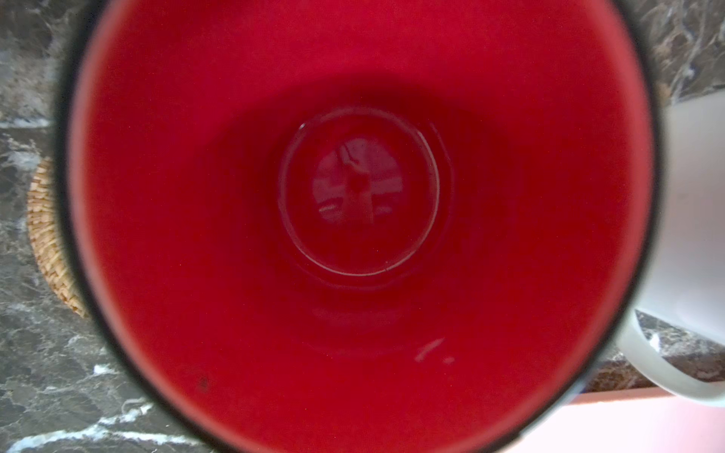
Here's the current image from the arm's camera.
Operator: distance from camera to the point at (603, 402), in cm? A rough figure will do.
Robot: 17 cm
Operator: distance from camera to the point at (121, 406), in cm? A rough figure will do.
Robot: 16 cm
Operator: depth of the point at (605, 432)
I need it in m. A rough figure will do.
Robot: 0.17 m
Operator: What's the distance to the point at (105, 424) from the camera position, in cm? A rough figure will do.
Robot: 16 cm
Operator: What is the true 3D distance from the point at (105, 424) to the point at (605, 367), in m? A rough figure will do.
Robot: 0.32 m
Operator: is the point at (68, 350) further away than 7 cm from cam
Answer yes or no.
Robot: yes
